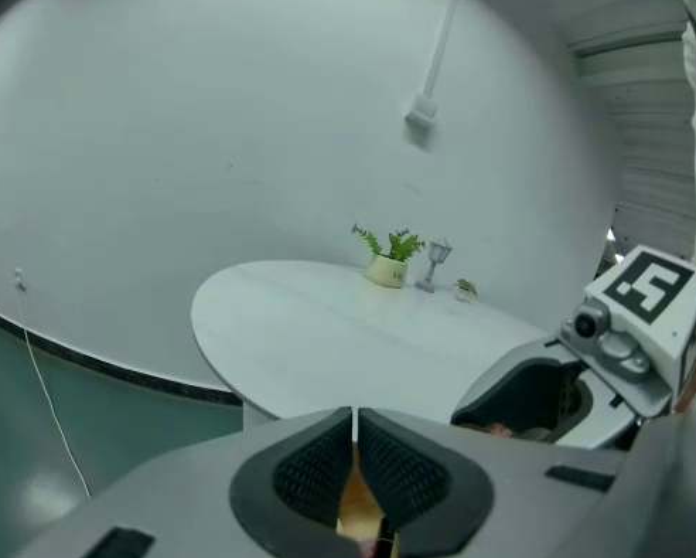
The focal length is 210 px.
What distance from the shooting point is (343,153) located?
63.8 centimetres

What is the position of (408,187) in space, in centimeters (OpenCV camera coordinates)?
(20.6, -32.1, 70.7)

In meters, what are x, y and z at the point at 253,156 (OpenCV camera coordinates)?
(-0.286, -0.378, 0.589)

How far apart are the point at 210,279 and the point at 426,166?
2.440 ft

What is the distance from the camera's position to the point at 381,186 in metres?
0.690

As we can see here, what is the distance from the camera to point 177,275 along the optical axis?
2.080 feet

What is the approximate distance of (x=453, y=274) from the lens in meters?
0.837

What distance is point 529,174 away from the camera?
30.52 inches

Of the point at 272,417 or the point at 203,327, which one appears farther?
the point at 203,327

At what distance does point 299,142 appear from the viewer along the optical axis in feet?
1.983

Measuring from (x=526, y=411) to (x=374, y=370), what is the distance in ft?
0.511

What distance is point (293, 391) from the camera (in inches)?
6.49

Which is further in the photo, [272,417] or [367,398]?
[367,398]

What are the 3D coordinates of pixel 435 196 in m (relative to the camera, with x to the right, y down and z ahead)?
(0.315, -0.309, 0.733)

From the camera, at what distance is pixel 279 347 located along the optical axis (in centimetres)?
21.7

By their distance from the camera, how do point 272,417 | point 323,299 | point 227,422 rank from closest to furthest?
point 272,417, point 323,299, point 227,422

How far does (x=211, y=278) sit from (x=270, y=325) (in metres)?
0.172

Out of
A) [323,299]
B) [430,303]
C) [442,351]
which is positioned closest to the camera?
[442,351]

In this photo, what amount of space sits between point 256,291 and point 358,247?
0.451 metres

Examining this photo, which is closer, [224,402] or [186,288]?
[186,288]

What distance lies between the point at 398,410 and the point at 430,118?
2.703 feet

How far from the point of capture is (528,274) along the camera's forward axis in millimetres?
936

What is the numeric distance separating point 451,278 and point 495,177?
471 mm
